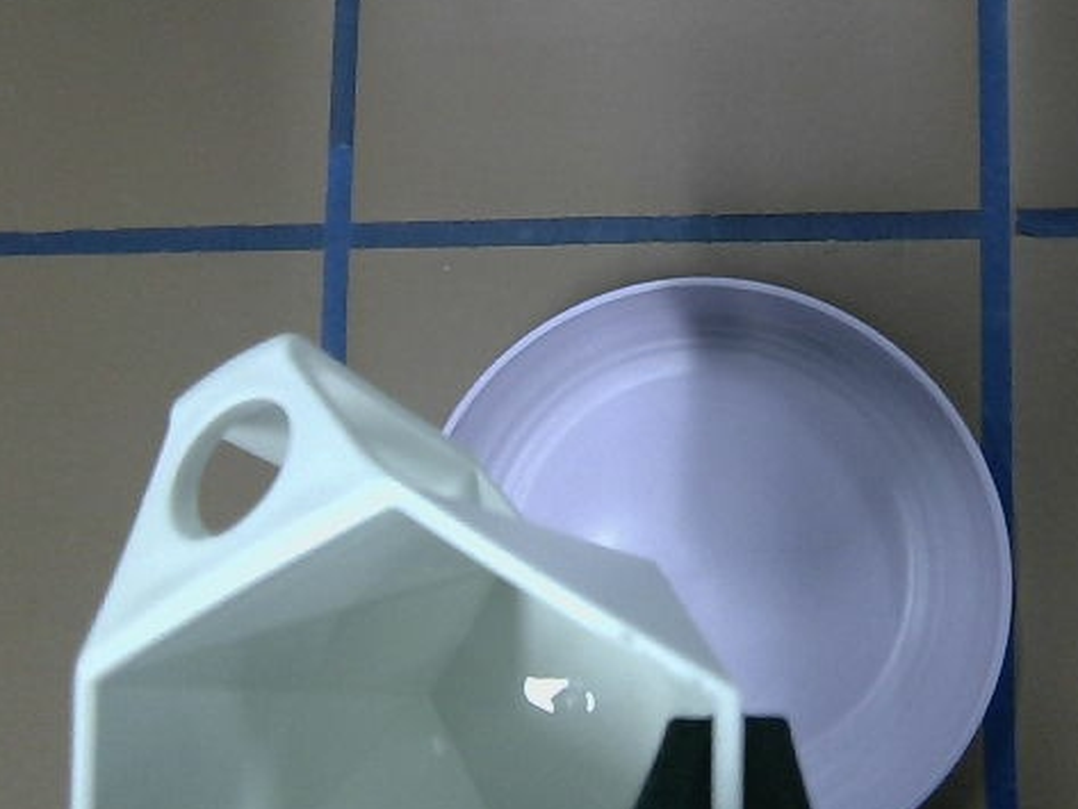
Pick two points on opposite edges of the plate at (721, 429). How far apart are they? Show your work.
Actual size ~ 18.2 cm
Edge pixels: (586, 303), (983, 708)
Size in the image = sqrt((983 - 586)**2 + (708 - 303)**2) = 567 px
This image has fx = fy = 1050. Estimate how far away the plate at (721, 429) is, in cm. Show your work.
Depth = focal length * actual size / size in the image = 1050 * 18.2 / 567 = 33.7 cm
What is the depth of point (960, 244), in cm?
36.4
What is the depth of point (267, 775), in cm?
15.8
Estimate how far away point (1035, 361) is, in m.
0.359
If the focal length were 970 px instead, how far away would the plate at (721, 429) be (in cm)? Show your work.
Depth = focal length * actual size / size in the image = 970 * 18.2 / 567 = 31.1 cm
